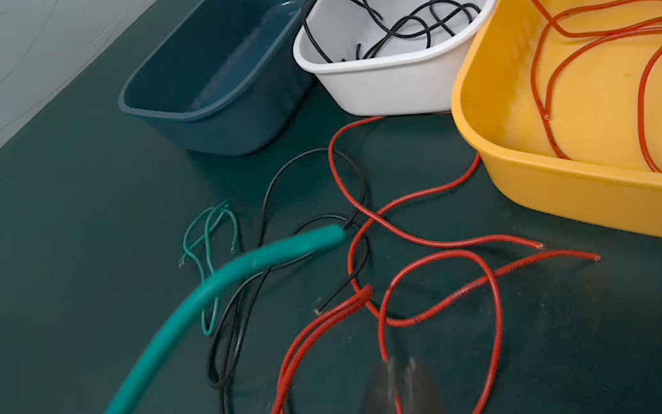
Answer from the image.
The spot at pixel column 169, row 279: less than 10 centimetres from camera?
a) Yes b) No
b)

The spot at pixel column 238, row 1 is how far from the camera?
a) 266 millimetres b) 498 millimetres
b)

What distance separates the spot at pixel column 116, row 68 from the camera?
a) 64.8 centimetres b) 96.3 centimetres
a)

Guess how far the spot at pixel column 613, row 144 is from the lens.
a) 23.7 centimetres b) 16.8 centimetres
a)

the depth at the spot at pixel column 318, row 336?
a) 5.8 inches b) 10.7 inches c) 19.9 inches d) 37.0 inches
b)

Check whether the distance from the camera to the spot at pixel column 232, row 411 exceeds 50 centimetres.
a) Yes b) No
b)

